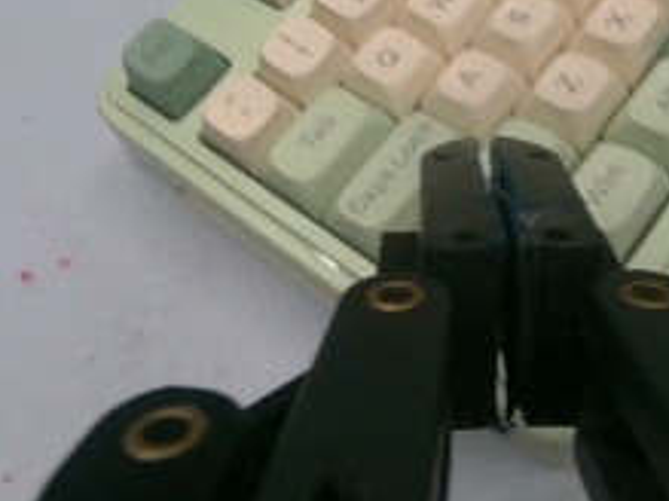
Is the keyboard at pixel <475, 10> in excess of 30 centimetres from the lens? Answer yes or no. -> No
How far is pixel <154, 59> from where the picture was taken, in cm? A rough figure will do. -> 16 centimetres
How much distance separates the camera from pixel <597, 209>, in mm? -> 117 millimetres
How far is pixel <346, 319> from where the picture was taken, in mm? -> 75 millimetres
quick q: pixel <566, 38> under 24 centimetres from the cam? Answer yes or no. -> Yes
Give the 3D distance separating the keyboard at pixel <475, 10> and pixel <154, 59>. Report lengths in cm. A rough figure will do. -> 7 centimetres
